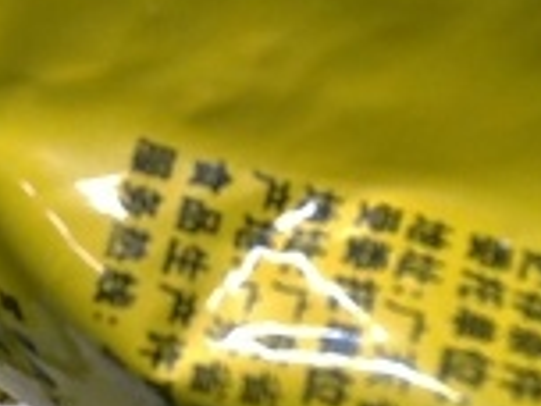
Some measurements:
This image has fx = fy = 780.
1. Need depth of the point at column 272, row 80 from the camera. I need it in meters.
about 0.061 m
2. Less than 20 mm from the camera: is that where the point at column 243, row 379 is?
no
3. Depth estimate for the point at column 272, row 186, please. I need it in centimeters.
about 6.2 cm
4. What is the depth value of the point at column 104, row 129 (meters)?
about 0.062 m
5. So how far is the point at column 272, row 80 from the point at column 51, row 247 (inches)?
about 0.9 in
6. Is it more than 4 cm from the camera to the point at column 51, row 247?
yes
